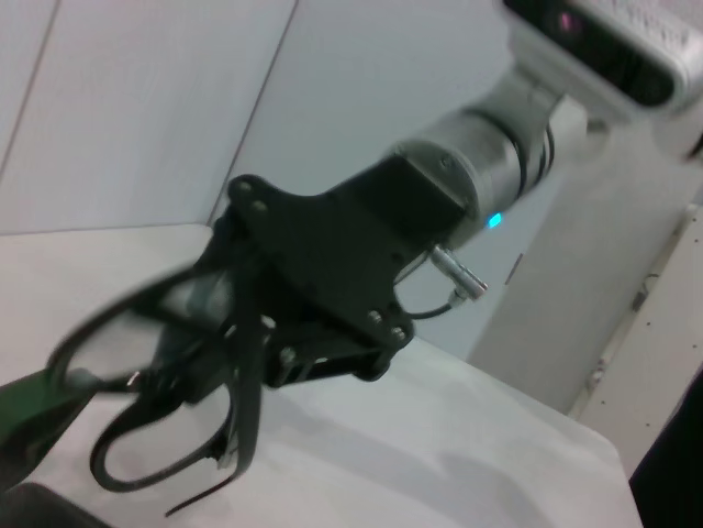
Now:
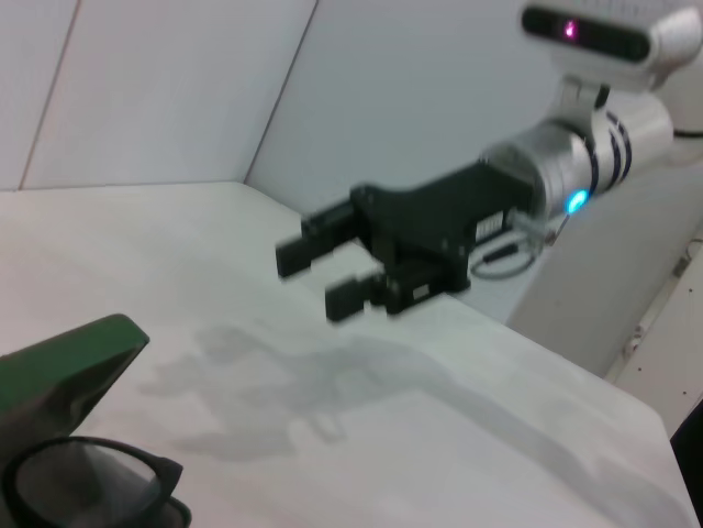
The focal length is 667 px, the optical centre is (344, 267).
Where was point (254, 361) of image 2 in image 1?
[210, 405]
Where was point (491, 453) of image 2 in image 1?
[446, 492]
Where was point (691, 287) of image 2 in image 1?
[649, 321]
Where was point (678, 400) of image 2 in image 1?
[641, 433]
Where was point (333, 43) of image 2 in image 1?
[293, 89]
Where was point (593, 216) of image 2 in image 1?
[553, 252]
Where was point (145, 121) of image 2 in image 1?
[105, 167]
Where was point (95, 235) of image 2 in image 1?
[51, 281]
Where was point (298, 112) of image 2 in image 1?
[260, 156]
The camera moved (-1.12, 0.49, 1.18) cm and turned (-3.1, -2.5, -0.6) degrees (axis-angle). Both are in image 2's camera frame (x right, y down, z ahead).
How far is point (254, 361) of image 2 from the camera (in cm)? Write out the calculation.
Match in image 1: (210, 405)
Lens distortion: small
With the camera's turn undone = (210, 405) rotated by (3.1, 2.5, 0.6) degrees = (240, 366)
Shift in x = 240 - 254 = -14 px
Pixels from centre = 240 - 344 = -104 px
Depth = (focal length * move right - pixels from centre * move ahead) / shift = (667 * (-1.12) - (-104) * 1.18) / (-14) = (-747.04 - (-122.72)) / (-14) = -624.32 / (-14) = 44.6 cm
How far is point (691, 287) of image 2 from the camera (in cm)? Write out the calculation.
Match in image 1: (649, 321)
Lens distortion: small
With the camera's turn undone = (649, 321) rotated by (3.1, 2.5, 0.6) degrees = (684, 289)
Shift in x = 684 - 691 = -7 px, too small to triangulate
Depth by eye ≈ 176.4 cm
